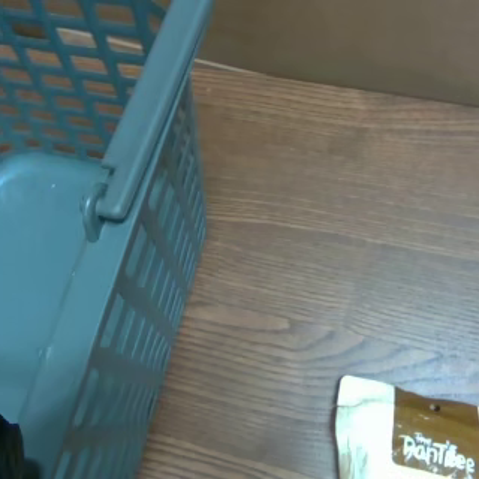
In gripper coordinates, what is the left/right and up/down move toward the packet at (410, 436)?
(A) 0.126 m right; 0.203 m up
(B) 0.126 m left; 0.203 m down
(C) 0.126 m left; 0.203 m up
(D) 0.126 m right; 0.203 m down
(D)
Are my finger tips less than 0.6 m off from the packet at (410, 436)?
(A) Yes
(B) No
(A)
